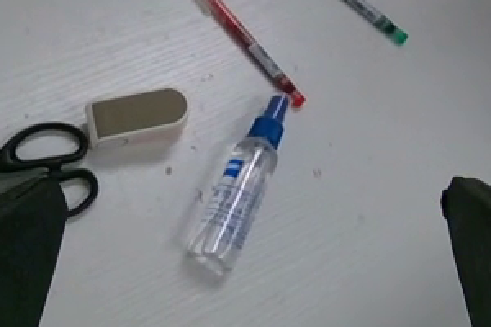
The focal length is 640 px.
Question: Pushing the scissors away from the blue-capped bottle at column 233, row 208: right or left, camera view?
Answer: left

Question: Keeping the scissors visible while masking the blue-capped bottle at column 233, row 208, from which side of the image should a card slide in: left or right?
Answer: right

